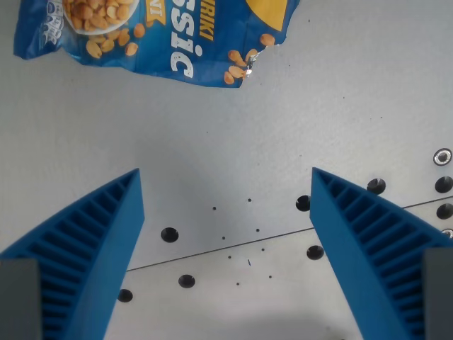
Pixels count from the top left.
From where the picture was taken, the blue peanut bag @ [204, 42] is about 33.4 cm away.
